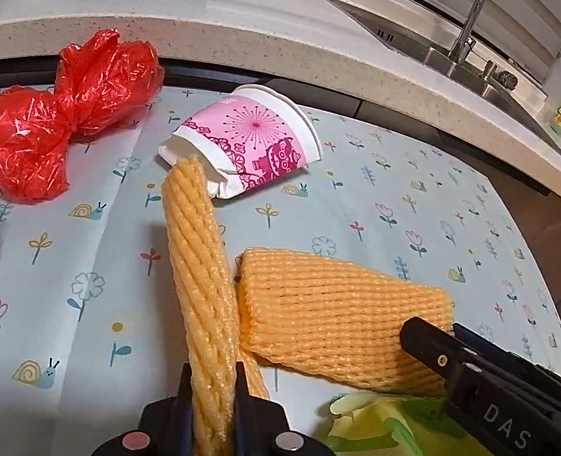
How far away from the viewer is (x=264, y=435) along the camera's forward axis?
78 millimetres

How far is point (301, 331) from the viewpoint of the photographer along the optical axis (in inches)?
6.08

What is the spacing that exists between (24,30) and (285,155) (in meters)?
0.265

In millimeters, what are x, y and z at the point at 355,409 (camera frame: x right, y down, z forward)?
(36, 78, 139)

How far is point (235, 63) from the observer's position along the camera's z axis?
30.2 centimetres

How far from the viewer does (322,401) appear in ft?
0.490

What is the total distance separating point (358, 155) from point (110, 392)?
271mm

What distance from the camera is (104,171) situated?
0.208m

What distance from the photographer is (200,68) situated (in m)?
0.305

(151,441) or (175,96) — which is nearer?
(151,441)

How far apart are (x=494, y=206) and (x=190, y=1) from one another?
0.403m

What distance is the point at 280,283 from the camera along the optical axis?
16.5cm

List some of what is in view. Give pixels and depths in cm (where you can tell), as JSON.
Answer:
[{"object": "pink paper cup", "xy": [246, 137], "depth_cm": 21.6}, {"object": "narrow orange foam net", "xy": [199, 275]}]

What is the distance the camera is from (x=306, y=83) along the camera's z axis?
13.17 inches

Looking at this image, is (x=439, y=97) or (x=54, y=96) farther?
(x=439, y=97)

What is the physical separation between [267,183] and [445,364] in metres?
0.161

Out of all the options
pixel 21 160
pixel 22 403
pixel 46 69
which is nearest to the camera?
pixel 22 403

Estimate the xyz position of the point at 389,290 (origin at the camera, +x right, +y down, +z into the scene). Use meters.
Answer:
(0.059, 0.031, 0.181)
